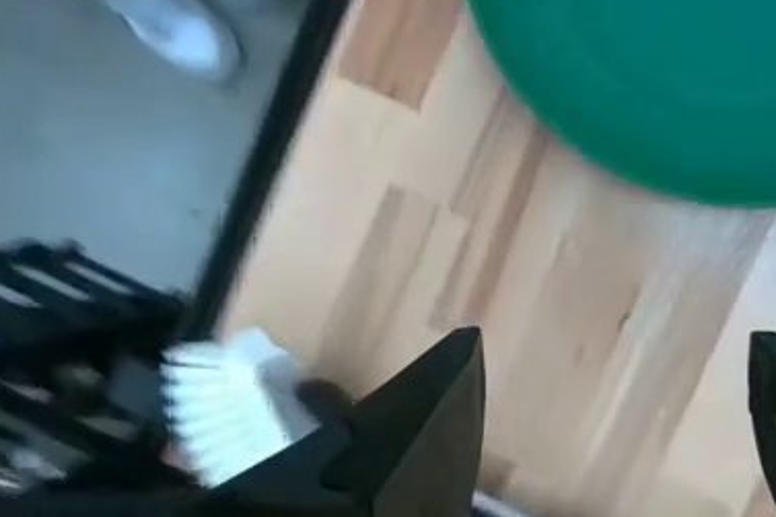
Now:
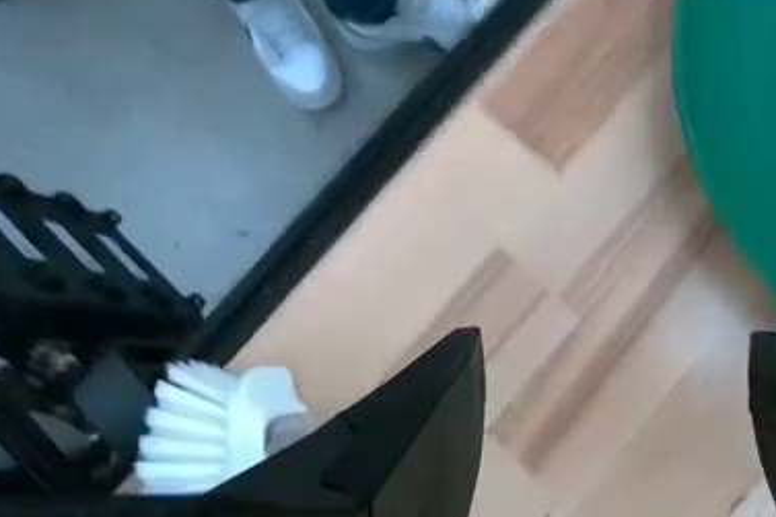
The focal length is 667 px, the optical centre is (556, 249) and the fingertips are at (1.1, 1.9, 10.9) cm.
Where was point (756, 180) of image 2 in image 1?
[568, 79]
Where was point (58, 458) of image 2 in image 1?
[118, 443]
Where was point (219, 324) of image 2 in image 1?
[197, 305]
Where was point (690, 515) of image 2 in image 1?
[593, 340]
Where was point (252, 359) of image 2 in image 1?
[230, 325]
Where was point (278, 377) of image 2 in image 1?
[255, 336]
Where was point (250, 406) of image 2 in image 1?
[240, 363]
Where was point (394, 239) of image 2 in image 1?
[309, 201]
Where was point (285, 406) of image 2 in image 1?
[266, 354]
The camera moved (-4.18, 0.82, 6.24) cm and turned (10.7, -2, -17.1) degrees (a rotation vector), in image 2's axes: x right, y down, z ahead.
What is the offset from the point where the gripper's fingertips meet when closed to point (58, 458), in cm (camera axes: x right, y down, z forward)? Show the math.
In image 1: (118, 443)
Lens distortion: small, but the shift is too small to rely on once the turn is undone
Estimated depth: about 23.6 cm
Right of the camera: about -17.9 cm
Down from the camera: about 7.5 cm
Offset = (right, down, depth) - fingertips = (-17.9, 7.5, 23.6) - (1.1, 1.9, 10.9) = (-19.0, 5.6, 12.7) cm
Between the fingers? no
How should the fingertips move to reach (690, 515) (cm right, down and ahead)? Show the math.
In image 1: (593, 340)
Lens distortion: small
With the camera's turn undone = (593, 340) rotated by (-10.7, 2, 17.1) degrees = (569, 481)
Shift in x = 569 - 690 = -121 px
Pixels from centre = 569 - 556 = 13 px
Depth = (focal length * move right - pixels from centre * move ahead) / shift = (667 * (-4.18) - 13 * 6.24) / (-121) = (-2788.06 - 81.12) / (-121) = -2869.18 / (-121) = 23.7 cm
Right of the camera = (x - centre x) * depth / focal length = (690 - 556) * 23.7 / 667 = 4.8 cm
Down from the camera = (y - centre y) * depth / focal length = (515 - 249) * 23.7 / 667 = 9.5 cm
Offset = (right, down, depth) - fingertips = (4.8, 9.5, 23.7) - (1.1, 1.9, 10.9) = (3.7, 7.6, 12.8) cm
Between the fingers? no
